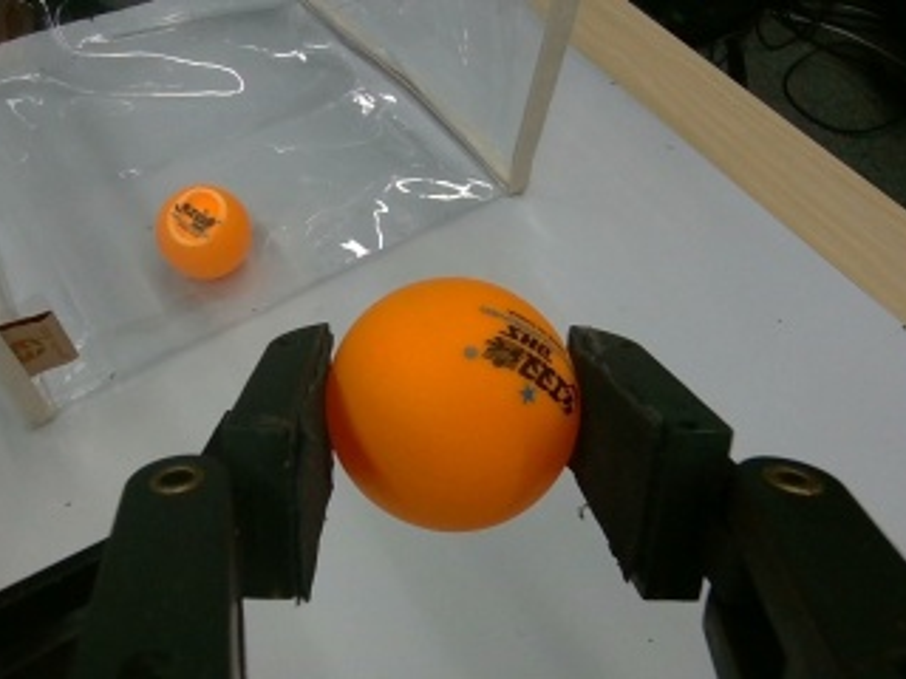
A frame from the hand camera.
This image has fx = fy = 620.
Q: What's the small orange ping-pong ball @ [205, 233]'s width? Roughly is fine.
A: 4 centimeters
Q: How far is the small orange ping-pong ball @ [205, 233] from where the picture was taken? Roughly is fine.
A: That's 25 centimeters.
